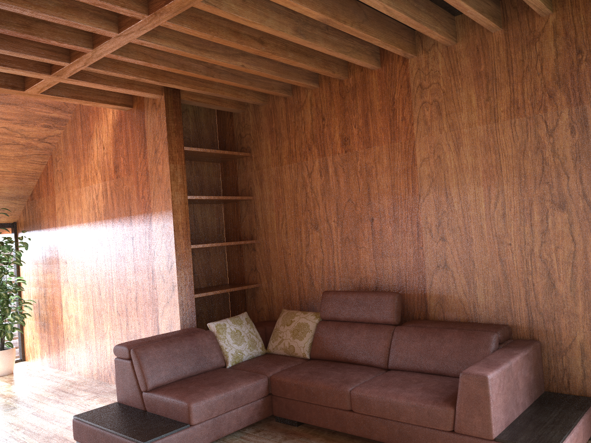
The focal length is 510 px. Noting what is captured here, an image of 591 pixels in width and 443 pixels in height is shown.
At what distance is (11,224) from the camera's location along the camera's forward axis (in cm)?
573

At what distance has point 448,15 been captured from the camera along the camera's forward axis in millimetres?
3130

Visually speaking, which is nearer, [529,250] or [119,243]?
[529,250]

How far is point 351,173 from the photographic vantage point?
12.3 feet

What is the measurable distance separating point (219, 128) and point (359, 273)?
6.47 feet

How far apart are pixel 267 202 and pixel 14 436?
2.44 meters

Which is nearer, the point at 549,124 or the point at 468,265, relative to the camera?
the point at 549,124

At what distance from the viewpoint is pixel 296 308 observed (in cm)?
416

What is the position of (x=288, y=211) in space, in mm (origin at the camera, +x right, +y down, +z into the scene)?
(-123, -107, 4177)

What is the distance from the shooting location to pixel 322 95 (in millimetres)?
3906

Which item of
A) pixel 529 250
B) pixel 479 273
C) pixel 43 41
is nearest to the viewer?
pixel 43 41

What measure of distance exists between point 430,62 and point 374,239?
4.09 feet

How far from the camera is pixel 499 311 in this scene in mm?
3079

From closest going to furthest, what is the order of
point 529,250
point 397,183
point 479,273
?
point 529,250 < point 479,273 < point 397,183

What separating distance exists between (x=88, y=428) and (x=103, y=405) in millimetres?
990

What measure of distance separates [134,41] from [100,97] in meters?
1.29

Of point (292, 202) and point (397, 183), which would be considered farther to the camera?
point (292, 202)

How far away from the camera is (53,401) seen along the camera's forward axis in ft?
13.4

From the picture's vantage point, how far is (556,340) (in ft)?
9.43

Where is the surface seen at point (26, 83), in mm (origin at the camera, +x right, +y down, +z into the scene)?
(-1881, -957, 3467)

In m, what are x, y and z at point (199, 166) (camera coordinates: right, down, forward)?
(-0.93, -0.51, 4.54)

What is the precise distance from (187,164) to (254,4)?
2040 mm

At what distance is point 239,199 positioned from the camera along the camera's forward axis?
170 inches
